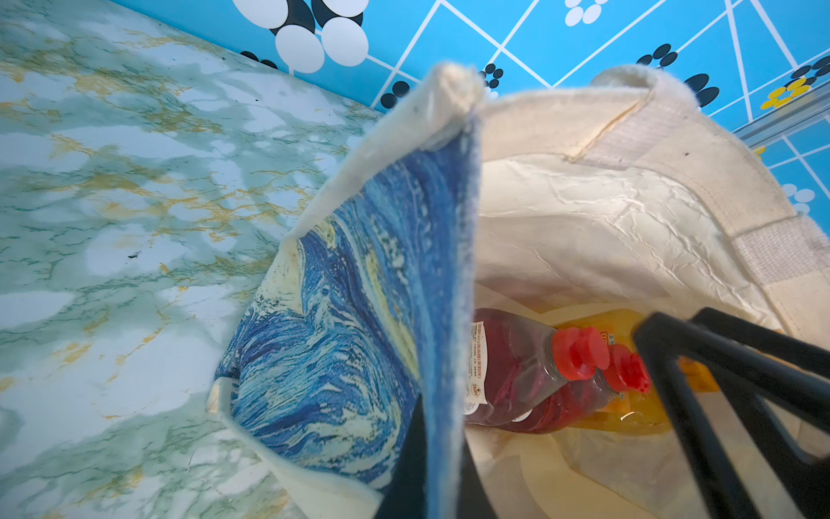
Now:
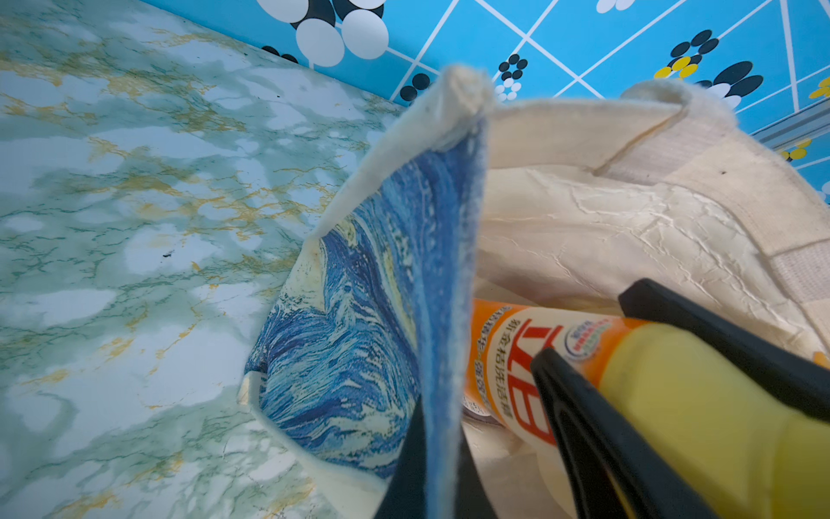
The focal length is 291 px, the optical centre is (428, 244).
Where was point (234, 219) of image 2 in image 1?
[208, 220]
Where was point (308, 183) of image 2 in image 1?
[287, 185]
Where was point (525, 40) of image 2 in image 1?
[500, 51]
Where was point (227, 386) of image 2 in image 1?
[195, 394]
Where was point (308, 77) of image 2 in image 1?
[288, 83]
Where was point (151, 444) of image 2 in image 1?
[107, 458]
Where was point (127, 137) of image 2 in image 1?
[94, 135]
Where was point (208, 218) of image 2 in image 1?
[179, 218]
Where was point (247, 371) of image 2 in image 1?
[217, 377]
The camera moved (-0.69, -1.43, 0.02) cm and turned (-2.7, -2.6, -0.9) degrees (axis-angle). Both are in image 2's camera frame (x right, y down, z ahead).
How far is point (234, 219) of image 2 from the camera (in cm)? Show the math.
In image 1: (208, 220)
Lens distortion: small
With the camera's turn undone = (208, 220) rotated by (2.7, 2.6, 0.9) degrees = (228, 204)
Disparity in y = 204 - 219 = -15 px
Pixels from centre = 204 - 244 = -40 px
Depth = (focal length * move down - pixels from centre * move ahead) / disparity = (291 * (-1.43) - (-40) * 0.02) / (-15) = (-416.13 - (-0.8)) / (-15) = -415.33 / (-15) = 27.7 cm
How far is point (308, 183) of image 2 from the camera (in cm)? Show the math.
In image 1: (287, 185)
Lens distortion: small
With the camera's turn undone = (287, 185) rotated by (2.7, 2.6, 0.9) degrees = (303, 170)
Disparity in y = 170 - 183 = -13 px
Pixels from centre = 170 - 244 = -74 px
Depth = (focal length * move down - pixels from centre * move ahead) / disparity = (291 * (-1.43) - (-74) * 0.02) / (-13) = (-416.13 - (-1.48)) / (-13) = -414.65 / (-13) = 31.9 cm
